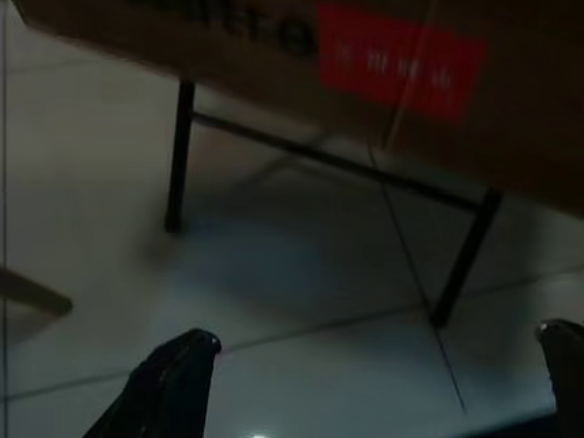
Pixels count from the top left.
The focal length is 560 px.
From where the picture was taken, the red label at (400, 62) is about 35 centimeters away.
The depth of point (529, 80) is 32 centimeters.
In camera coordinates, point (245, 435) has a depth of 70 centimeters.
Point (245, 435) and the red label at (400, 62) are 53 centimeters apart.
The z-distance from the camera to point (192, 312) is 79 centimeters.
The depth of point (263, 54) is 40 centimeters.
